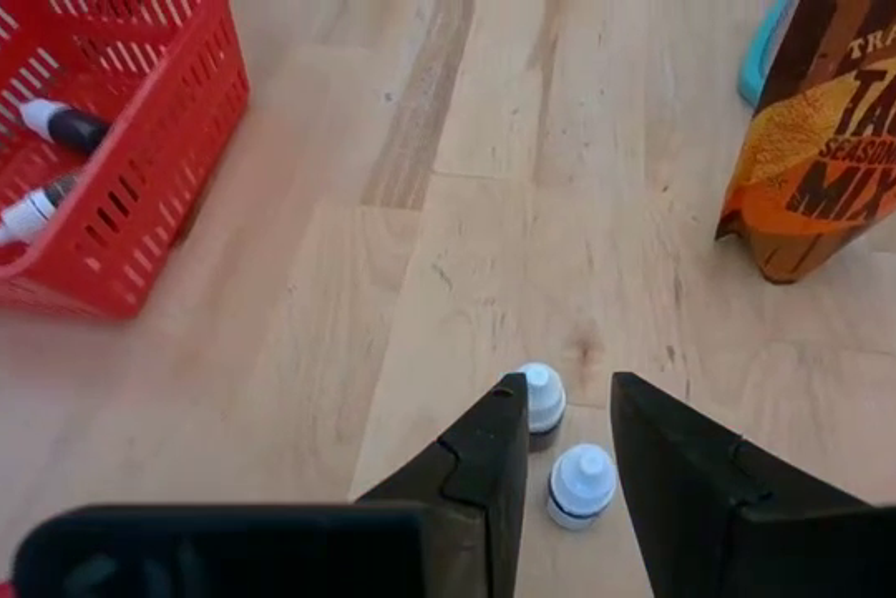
Considering the white cap near (548,399) and the tiny white-capped bottle near (24,218), the one nearest the gripper tips turns out to be the white cap.
Relative to the gripper, the red basket near (135,58) is on the left.
In the tool frame, the red basket near (135,58)'s up/down displacement from the approach line is 0.075 m up.
Depth-wise, along the approach, the red basket near (135,58) lies in front of the fingers by 0.180 m.
